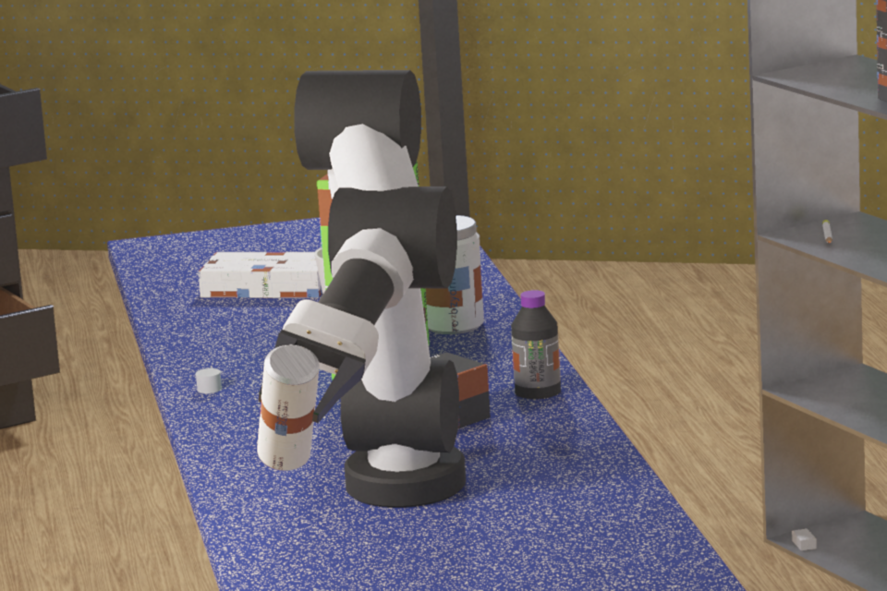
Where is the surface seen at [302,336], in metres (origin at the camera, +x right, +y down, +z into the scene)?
(-0.142, 0.041, 3.027)

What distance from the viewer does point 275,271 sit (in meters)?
4.194

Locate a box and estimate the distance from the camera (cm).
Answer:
[261, 275], 420.1 cm

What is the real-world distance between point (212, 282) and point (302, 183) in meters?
2.334

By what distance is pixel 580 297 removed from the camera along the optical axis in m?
6.178

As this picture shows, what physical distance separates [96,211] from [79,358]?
768 millimetres

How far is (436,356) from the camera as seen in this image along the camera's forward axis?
12.139 feet

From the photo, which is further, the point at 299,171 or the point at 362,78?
the point at 299,171

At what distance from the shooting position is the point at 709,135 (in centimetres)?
626.6

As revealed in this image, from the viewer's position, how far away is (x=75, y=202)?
6700mm

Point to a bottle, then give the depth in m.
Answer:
(535, 349), 3.716 m

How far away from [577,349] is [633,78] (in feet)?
2.312

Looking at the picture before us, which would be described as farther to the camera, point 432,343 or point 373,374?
point 432,343

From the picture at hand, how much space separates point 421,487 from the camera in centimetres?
340.3

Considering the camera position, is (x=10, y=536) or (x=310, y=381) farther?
(x=10, y=536)

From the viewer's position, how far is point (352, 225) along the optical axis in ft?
10.216

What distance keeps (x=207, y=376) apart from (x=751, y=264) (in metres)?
2.679

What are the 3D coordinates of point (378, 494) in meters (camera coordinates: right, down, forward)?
(-0.074, 0.226, 3.410)

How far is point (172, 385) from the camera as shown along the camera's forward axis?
12.699 feet
